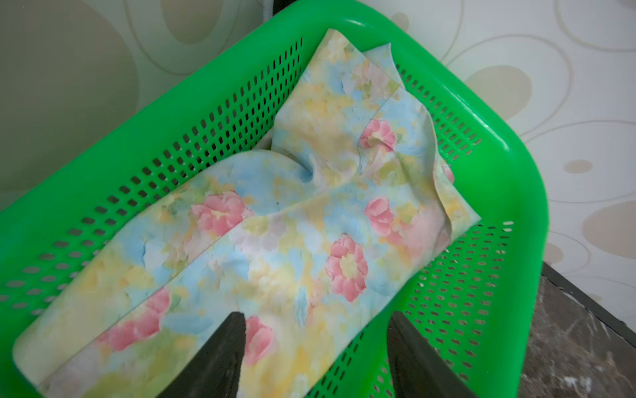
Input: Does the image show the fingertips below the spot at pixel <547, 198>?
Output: yes
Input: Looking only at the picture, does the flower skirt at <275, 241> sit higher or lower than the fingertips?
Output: higher
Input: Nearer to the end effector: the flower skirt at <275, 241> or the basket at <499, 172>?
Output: flower skirt
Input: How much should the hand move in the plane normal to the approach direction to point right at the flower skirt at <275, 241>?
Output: 1.3 inches to the left / 1.2 inches down
